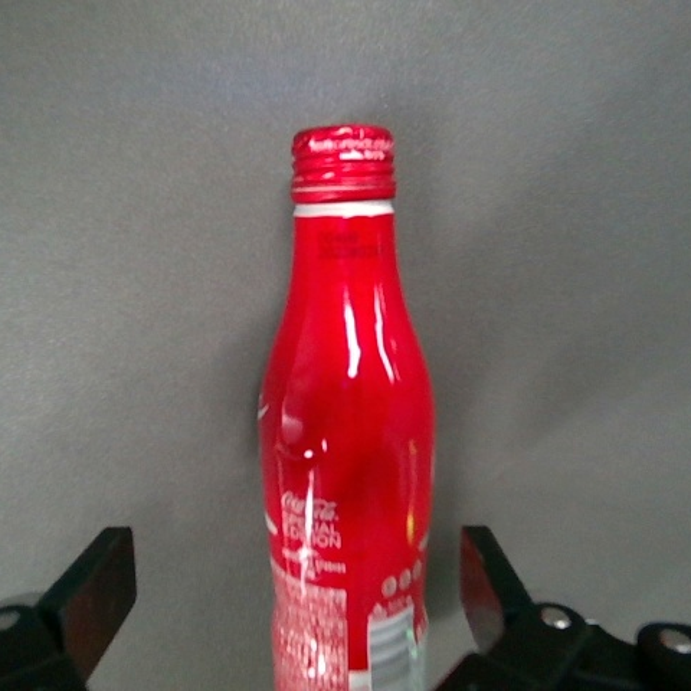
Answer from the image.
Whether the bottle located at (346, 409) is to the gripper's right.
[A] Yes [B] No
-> A
